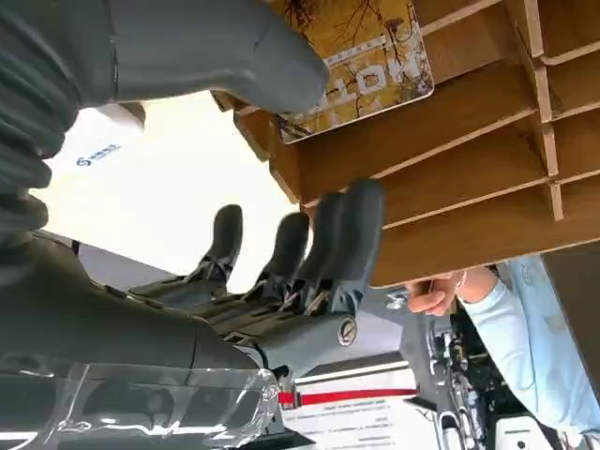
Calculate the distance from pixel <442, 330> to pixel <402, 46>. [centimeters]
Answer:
214.4cm.
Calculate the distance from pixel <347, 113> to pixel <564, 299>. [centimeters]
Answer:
19.6cm.
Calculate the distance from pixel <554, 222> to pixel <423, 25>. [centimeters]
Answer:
10.3cm.
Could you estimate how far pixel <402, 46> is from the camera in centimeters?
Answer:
12.7cm.
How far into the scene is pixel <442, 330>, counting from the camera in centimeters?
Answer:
205.9cm.
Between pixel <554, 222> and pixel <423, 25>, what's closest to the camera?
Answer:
Pixel <423, 25>.
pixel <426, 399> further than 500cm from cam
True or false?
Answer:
False.
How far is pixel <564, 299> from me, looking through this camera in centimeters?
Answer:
23.5cm.
